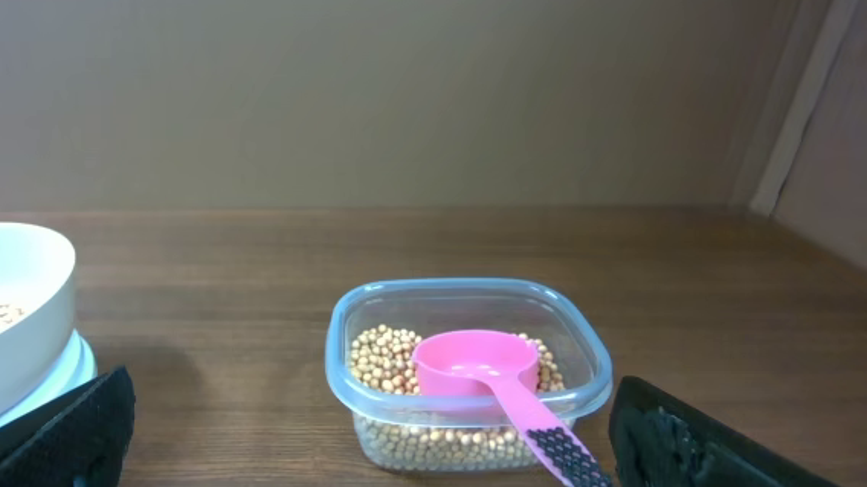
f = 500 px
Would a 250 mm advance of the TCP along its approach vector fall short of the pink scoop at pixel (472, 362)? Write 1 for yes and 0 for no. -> 0
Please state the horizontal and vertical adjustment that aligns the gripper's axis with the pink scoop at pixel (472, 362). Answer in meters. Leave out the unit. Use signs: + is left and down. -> [-0.064, 0.151]
